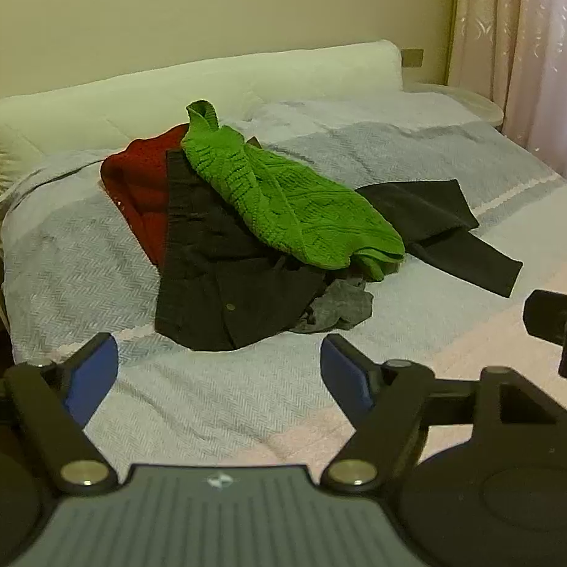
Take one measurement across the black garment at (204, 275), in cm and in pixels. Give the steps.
Actual size: about 22.5 cm
Endpoints: (158, 333), (245, 225)
Size in pixels = sqrt((245 - 158)^2 + (333 - 225)^2) = 139 px
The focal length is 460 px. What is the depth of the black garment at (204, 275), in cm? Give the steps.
Depth = focal length * actual size / size in pixels = 460 * 22.5 / 139 = 74.5 cm
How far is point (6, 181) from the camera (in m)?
1.050
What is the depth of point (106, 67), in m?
1.213
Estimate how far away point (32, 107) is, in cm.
106.1
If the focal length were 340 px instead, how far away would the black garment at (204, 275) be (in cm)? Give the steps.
Depth = focal length * actual size / size in pixels = 340 * 22.5 / 139 = 55.0 cm
